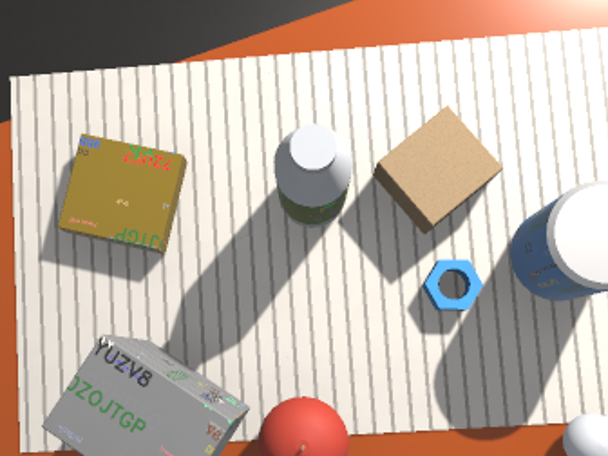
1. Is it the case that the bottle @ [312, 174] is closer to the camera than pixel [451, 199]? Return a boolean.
true
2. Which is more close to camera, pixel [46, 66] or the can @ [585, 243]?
the can @ [585, 243]
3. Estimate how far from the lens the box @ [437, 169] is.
63.7 centimeters
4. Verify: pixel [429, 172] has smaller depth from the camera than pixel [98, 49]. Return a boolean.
true
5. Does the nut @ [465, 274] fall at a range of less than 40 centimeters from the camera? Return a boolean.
false
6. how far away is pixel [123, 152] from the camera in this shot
66.1 centimeters
